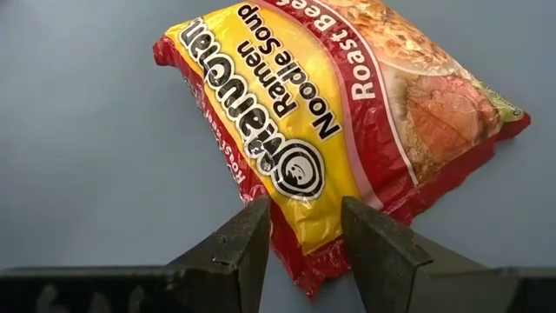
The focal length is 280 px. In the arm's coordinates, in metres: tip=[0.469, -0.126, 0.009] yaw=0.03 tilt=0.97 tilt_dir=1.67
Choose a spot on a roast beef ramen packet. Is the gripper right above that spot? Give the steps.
Roast beef ramen packet: pixel (339, 123)
Spot straight below the gripper: (306, 208)
Error right in the image ≈ 0.014 m
Error up in the image ≈ 0.024 m
Image right, in the arm's axes = (cos(yaw), sin(yaw)) = (cos(0.03), sin(0.03)) = (1.000, 0.030)
Image up, in the arm's axes = (-sin(yaw), cos(yaw)) = (-0.030, 1.000)
Move = error right · image right + error up · image up = 0.014 · (1.000, 0.030) + 0.024 · (-0.030, 1.000) = (0.013, 0.024) m
Target = tip + move = (0.469, -0.126) + (0.013, 0.024) = (0.482, -0.102) m
Distance to move = √(0.013² + 0.024²) = 0.027 m
Lined up (within 0.02 m)? 0.027 ≥ 0.02, so no
